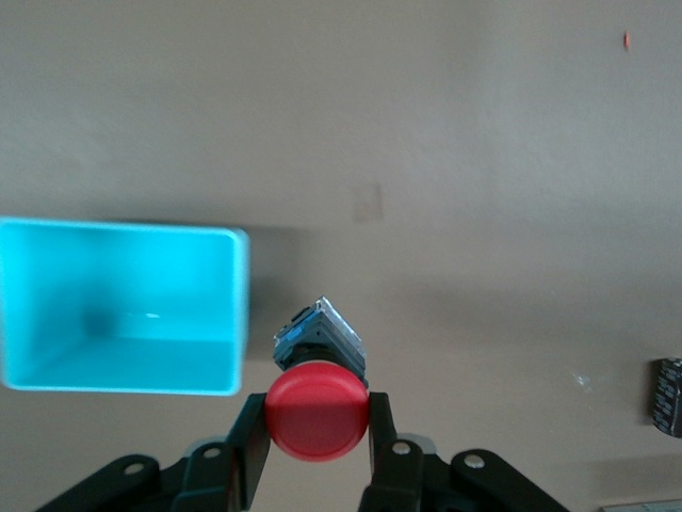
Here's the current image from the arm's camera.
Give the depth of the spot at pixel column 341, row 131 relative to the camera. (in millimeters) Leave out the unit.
308
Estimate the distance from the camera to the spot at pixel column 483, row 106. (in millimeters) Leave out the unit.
311
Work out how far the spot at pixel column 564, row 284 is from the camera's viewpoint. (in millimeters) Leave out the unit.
342
